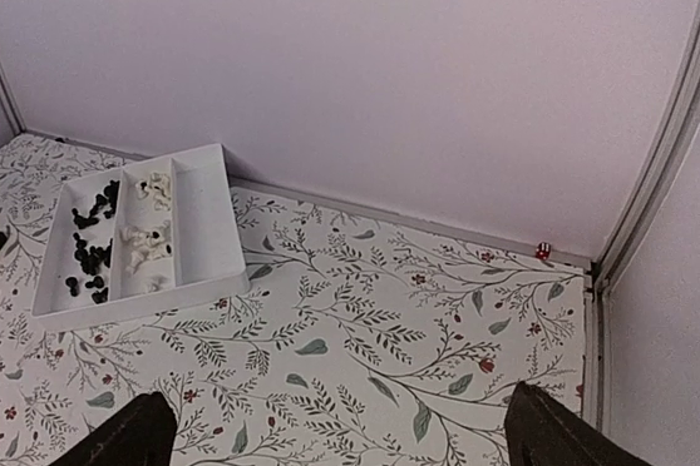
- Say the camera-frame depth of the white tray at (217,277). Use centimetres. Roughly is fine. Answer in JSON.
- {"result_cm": 48}
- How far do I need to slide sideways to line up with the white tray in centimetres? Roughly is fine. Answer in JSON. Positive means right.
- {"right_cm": -13}
